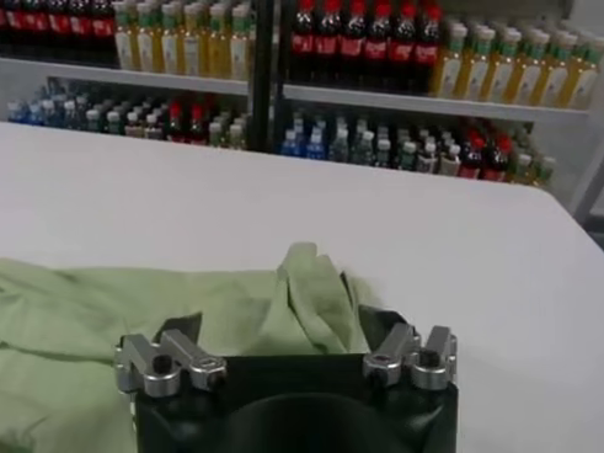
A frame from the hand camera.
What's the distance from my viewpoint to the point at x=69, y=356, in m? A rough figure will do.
0.28
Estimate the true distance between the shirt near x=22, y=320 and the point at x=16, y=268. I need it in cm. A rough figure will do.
7
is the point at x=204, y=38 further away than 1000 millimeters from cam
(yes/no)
yes
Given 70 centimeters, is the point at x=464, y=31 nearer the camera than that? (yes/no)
no
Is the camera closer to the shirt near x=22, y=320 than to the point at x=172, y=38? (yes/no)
yes
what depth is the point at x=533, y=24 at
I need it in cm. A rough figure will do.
138
